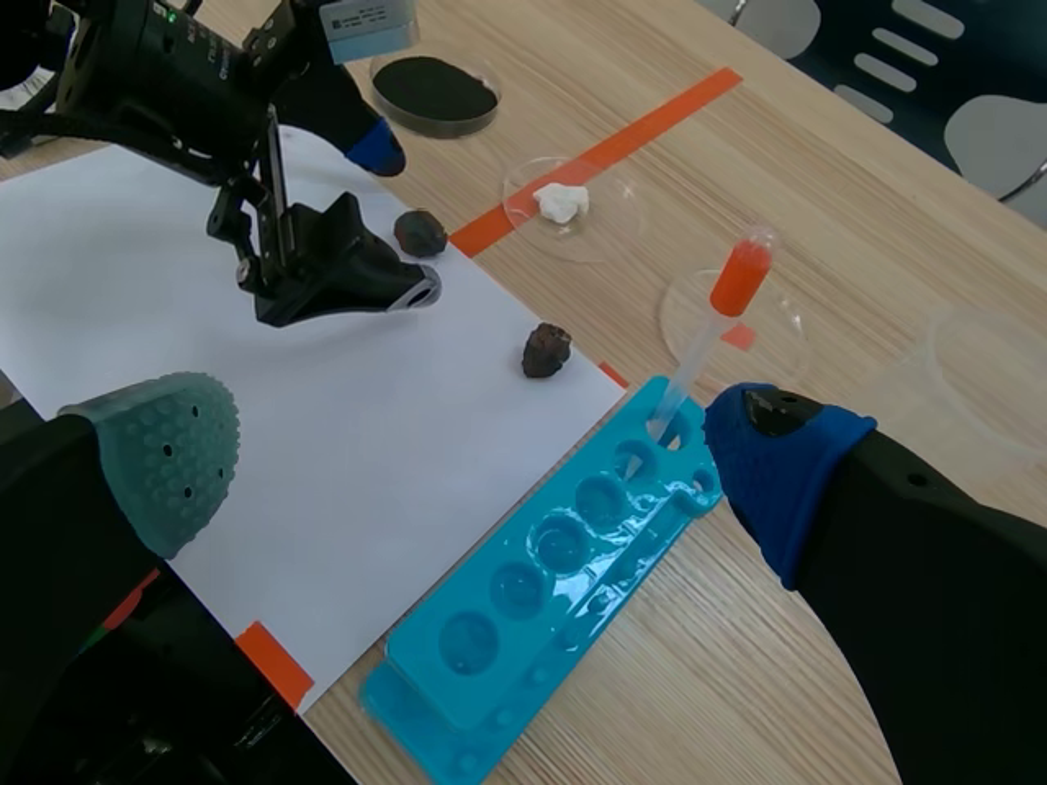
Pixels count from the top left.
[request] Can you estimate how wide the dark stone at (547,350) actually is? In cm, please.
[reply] 2.4 centimeters
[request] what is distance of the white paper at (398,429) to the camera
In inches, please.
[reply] 12.0 inches
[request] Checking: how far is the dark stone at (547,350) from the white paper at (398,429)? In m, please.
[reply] 0.083 meters
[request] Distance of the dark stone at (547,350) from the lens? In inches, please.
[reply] 12.7 inches
